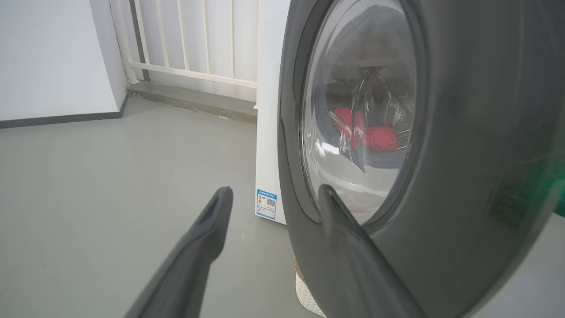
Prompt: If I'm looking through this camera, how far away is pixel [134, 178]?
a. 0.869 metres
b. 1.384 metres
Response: a.

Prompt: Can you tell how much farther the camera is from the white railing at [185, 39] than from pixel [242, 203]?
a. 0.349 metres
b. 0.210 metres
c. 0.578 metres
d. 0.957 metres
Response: a.

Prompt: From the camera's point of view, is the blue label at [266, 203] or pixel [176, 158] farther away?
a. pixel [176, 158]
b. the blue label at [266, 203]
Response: a.

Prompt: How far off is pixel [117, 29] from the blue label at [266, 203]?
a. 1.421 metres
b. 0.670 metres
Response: a.

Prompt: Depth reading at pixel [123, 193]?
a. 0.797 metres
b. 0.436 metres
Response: a.

